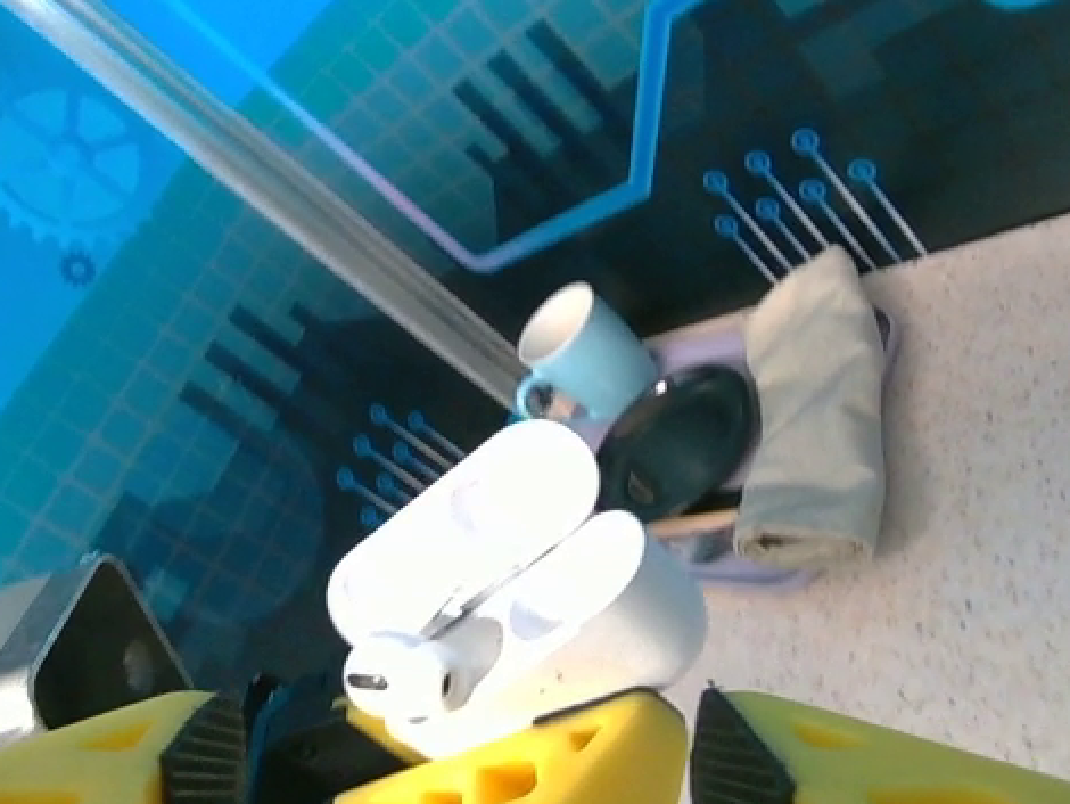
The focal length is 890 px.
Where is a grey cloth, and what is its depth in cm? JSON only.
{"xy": [809, 515], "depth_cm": 49.8}
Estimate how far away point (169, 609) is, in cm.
72.5
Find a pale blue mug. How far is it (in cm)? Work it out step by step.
Position in the image: (581, 351)
Opposite edges: (529, 324), (617, 412)
Size in pixels = sqrt((617 - 529)^2 + (412 - 324)^2) = 124 px
Real size: about 10.7 cm
Depth = focal length * real size / size in pixels = 890 * 10.7 / 124 = 76.8 cm
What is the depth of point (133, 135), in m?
0.776
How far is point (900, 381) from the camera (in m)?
0.576
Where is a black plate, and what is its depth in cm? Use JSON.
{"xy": [688, 431], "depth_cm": 68.9}
